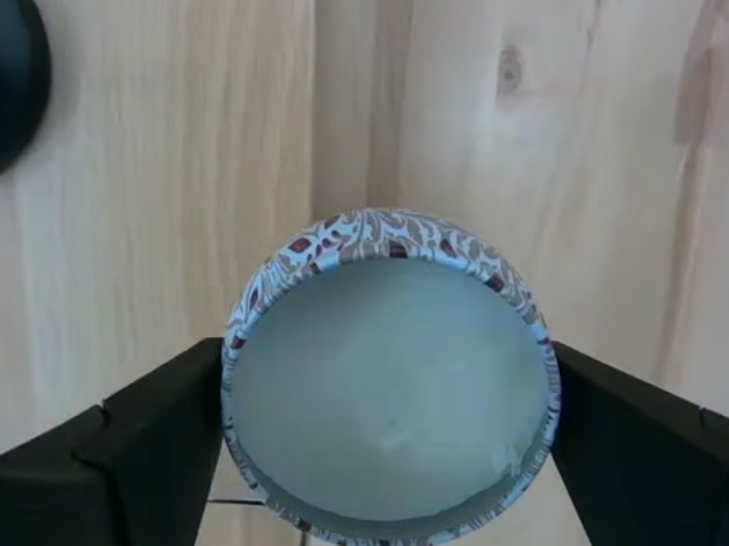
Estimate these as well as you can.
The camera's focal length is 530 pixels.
Which sits closer to the camera, point (x=369, y=515) or point (x=635, y=271), in this frame?
Point (x=369, y=515)
Which sits closer to the camera, the small round patterned candle tin at (x=384, y=387) or point (x=105, y=269), in this frame?
The small round patterned candle tin at (x=384, y=387)
Which sits closer to the camera, point (x=361, y=453) or point (x=175, y=194), in this frame?
Point (x=361, y=453)
Tell me how far into the scene point (x=434, y=499) sits, measured from the camera.
About 9.2 cm
